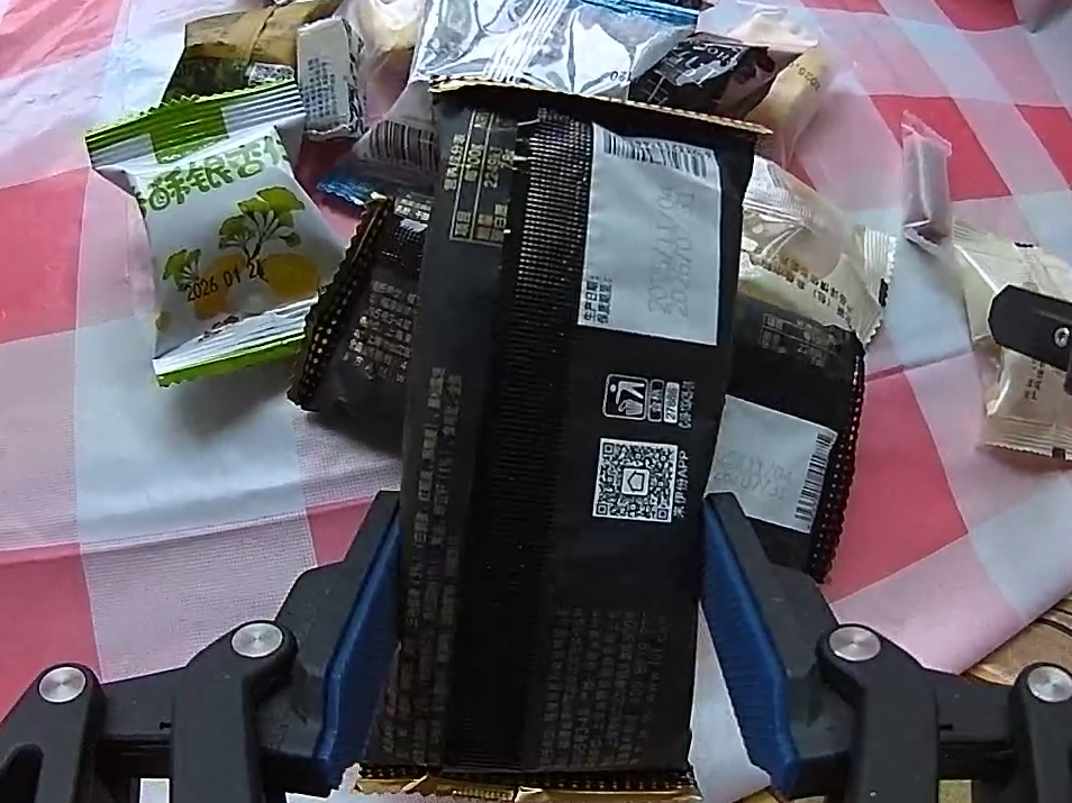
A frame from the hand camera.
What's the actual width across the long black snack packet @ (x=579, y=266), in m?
0.048m
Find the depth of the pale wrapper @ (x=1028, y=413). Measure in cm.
18.0cm
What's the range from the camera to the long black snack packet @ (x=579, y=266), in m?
0.112m
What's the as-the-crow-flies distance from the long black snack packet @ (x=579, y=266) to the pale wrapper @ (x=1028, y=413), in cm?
16.6cm
